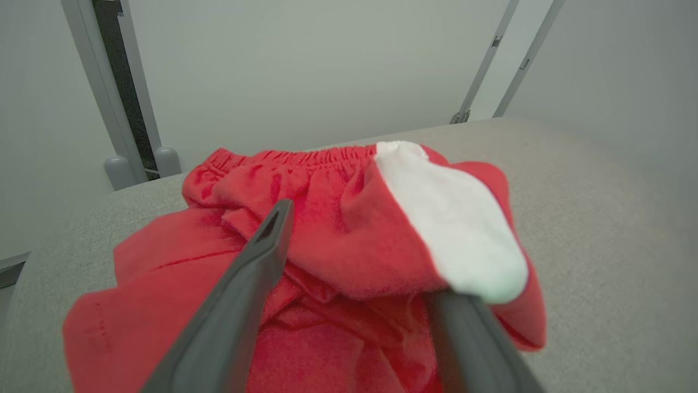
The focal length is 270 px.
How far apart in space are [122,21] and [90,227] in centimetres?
31.9

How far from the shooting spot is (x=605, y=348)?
0.668 ft

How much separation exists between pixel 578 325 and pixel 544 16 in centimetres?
93.9

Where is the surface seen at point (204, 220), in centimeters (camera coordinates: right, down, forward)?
(-7.3, 1.3, 13.6)

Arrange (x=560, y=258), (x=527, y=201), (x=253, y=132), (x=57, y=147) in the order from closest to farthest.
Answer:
(x=560, y=258), (x=527, y=201), (x=57, y=147), (x=253, y=132)

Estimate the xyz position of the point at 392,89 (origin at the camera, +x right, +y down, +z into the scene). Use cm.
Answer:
(13.4, -30.4, 76.3)

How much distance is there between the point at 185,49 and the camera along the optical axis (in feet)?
1.400

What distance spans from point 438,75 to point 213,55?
66.1 cm

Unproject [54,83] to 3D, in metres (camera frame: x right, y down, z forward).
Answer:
(-0.416, -0.160, 0.354)

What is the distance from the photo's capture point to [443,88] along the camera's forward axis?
2.927 ft

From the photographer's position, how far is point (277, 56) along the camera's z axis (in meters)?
0.519

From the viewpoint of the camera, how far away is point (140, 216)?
9.60 inches

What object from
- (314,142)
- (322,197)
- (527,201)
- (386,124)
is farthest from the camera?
(386,124)

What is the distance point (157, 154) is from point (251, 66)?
24.4 cm

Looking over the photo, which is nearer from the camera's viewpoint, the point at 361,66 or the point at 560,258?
the point at 560,258

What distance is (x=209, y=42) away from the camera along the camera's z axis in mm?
439

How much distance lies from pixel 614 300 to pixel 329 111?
62.0 centimetres

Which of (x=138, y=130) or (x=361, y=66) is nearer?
(x=138, y=130)

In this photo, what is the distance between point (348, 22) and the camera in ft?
1.820

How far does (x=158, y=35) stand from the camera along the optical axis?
39.4 cm

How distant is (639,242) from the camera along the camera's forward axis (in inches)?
13.00

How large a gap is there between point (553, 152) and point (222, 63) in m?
0.642

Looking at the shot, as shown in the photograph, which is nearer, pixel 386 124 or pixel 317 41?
pixel 317 41
